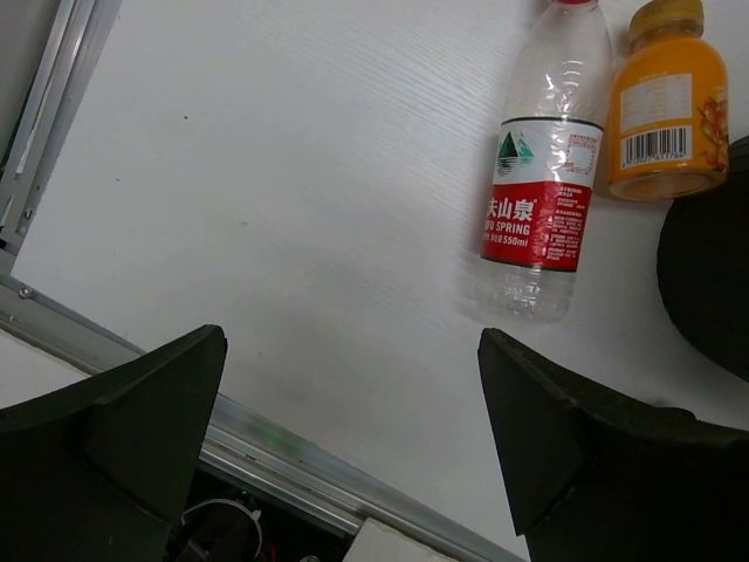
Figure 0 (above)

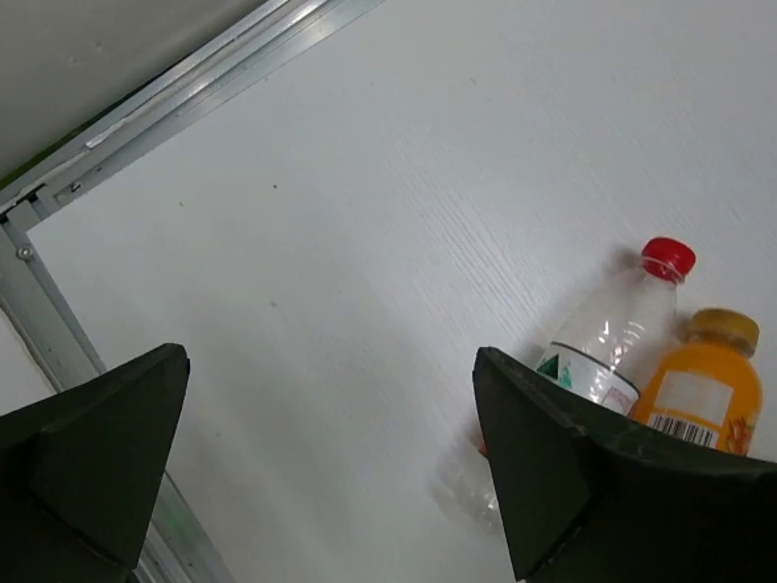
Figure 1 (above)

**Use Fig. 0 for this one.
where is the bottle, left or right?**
right

